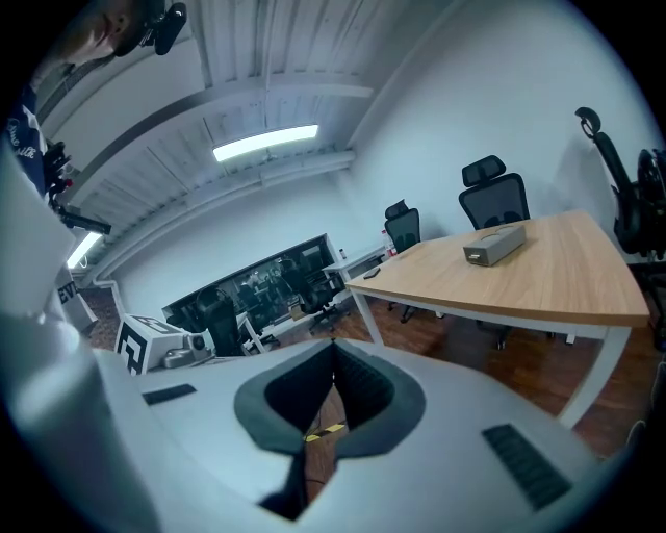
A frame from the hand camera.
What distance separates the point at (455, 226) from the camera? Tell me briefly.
That's 1.59 m.

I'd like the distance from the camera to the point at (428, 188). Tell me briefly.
1.71 m.

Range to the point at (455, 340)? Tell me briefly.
It's roughly 0.98 m from the lens.

